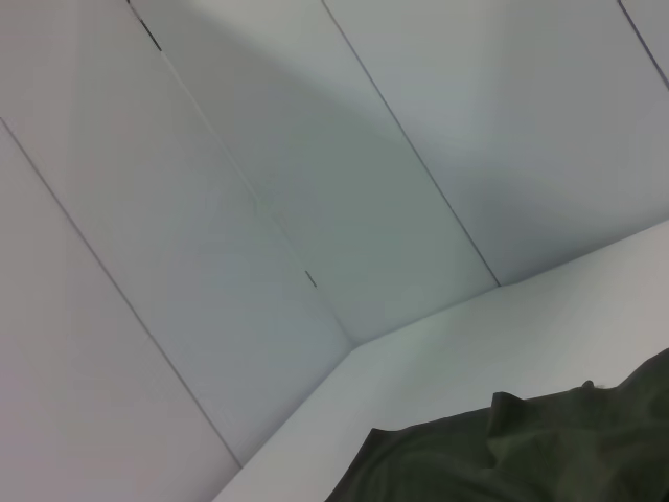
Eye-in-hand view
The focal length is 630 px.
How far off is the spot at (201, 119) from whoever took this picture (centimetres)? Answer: The depth is 135.0 centimetres.
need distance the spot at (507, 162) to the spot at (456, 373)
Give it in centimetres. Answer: Estimated: 38.3 centimetres.
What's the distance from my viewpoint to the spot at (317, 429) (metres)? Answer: Approximately 1.084 metres.
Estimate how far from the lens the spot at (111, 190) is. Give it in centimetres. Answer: Close to 118.1 centimetres.
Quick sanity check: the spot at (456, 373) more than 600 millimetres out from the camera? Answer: yep
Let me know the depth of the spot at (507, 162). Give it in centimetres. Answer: Roughly 107.5 centimetres from the viewpoint.
